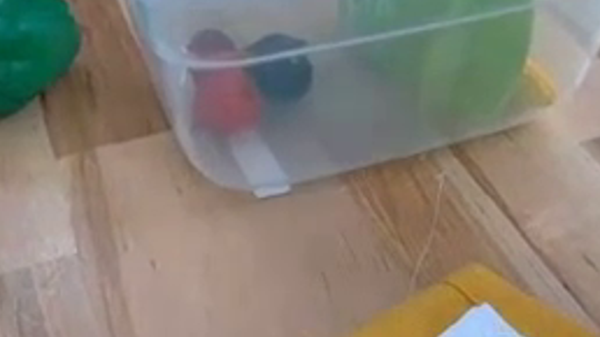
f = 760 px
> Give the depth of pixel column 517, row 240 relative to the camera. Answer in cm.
24.1 cm
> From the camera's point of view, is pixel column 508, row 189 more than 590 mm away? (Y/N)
N
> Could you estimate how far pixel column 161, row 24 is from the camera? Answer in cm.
20.5 cm
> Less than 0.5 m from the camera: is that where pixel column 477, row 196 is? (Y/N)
Y
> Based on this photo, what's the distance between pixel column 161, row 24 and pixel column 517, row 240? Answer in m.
0.126 m
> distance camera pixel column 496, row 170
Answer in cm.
26.7 cm
